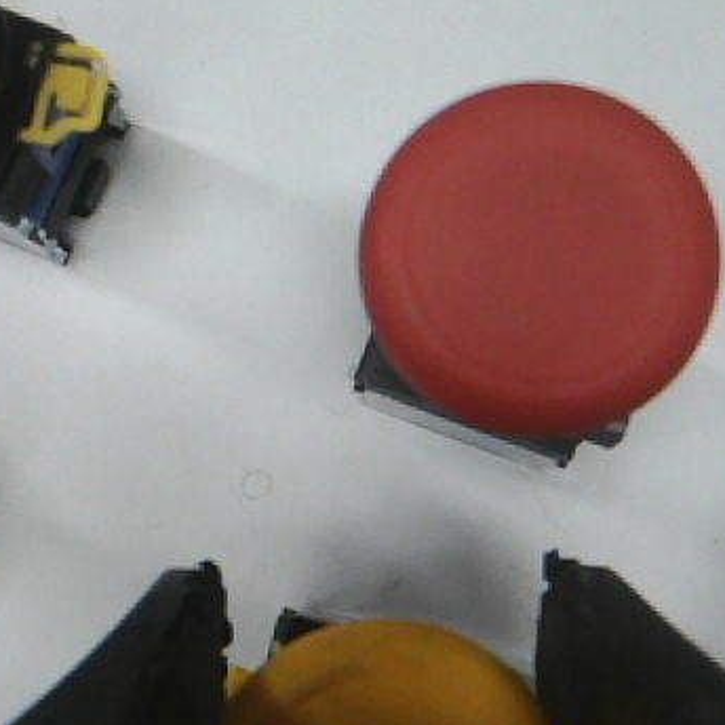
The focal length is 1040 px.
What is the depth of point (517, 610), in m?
0.179
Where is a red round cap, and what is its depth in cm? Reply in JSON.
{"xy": [538, 253], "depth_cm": 11.1}
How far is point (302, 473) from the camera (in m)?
0.183
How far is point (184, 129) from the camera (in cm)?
19.1
